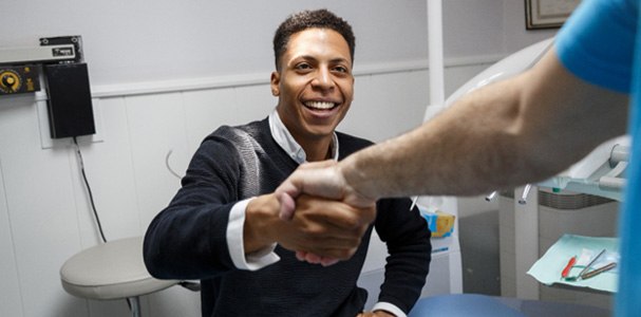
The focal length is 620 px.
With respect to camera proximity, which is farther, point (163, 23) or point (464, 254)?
point (464, 254)

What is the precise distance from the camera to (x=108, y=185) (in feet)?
6.95

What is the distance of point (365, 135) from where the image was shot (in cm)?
257

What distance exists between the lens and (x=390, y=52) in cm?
262

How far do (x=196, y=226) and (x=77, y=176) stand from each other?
1197mm

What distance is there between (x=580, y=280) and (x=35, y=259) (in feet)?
5.52

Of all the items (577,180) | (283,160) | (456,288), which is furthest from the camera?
(456,288)

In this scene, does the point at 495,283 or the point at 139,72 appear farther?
the point at 495,283

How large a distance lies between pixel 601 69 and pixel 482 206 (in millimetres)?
2401

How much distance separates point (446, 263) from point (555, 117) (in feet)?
4.44

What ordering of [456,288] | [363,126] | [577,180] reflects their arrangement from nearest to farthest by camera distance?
[577,180] < [456,288] < [363,126]

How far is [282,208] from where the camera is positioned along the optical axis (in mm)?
1004

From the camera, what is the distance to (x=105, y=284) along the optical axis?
1655mm

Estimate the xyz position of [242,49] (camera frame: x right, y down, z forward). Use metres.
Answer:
(-0.29, -0.41, 2.29)

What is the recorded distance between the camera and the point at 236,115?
2289 mm

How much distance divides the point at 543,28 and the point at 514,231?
102 cm

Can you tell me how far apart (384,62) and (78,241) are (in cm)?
139

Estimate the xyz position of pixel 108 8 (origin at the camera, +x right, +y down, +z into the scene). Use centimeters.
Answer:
(-71, -50, 207)

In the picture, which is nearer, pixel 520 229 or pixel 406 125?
pixel 520 229

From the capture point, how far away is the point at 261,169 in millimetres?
1409

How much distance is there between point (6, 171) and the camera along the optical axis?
1.99 meters

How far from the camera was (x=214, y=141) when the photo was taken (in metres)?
1.38

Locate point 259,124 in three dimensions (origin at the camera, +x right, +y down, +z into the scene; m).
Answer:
(-0.15, -0.08, 1.48)
